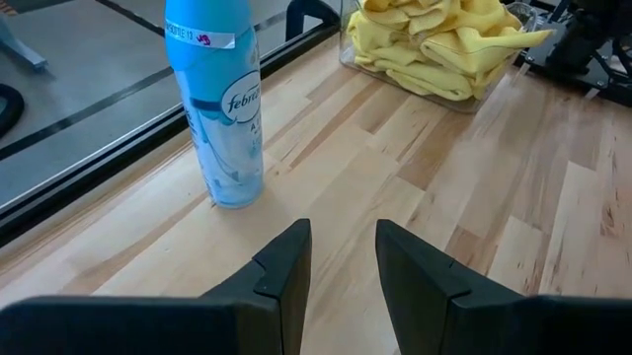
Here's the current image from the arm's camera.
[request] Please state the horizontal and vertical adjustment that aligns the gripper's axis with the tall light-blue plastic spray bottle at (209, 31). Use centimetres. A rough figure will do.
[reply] 7 cm left and 7 cm up
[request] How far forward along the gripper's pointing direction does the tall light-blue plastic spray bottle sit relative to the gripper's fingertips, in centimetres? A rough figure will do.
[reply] ~11 cm
